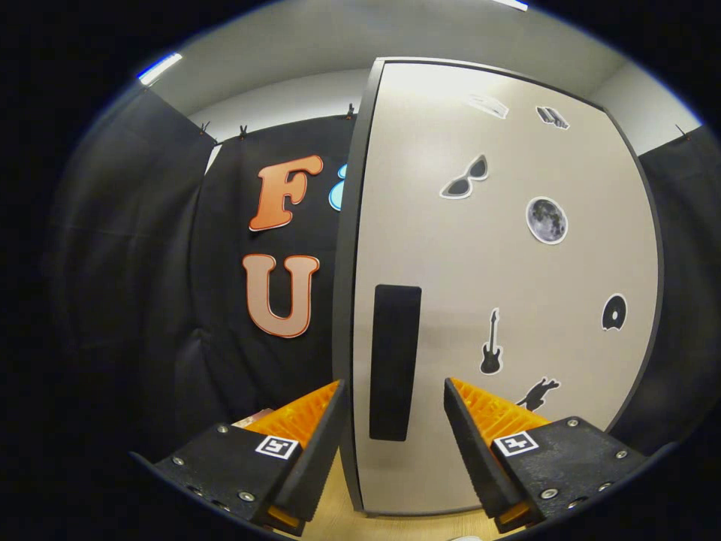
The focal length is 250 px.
What is the depth value of point (268, 237)?
a) 78.5 cm
b) 37.0 cm

a

Distance of point (426, 101) from the lens?
a) 27.7 cm
b) 19.7 cm

b

Estimate depth: point (208, 364).
a) 7.4 cm
b) 75.8 cm
c) 34.9 cm
d) 16.1 cm

b

